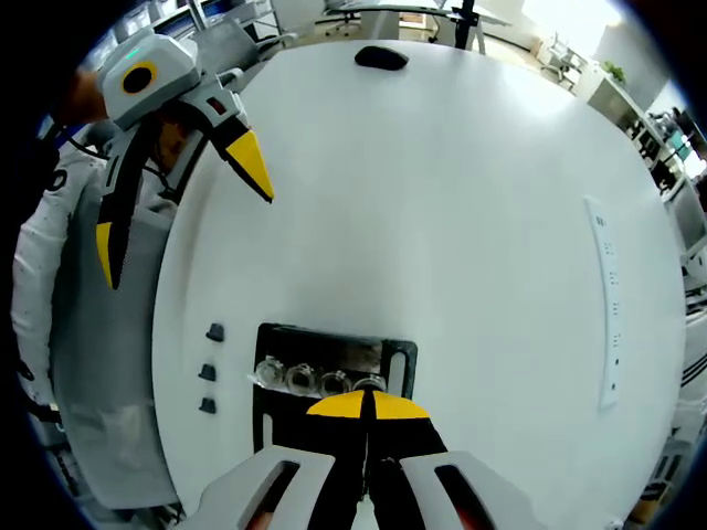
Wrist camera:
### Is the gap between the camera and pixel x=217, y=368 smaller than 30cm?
Yes.

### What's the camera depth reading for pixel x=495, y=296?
19.2cm.

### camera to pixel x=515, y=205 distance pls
The camera is 21.1cm from pixel x=515, y=205.

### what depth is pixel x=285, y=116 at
About 25.8cm from the camera.

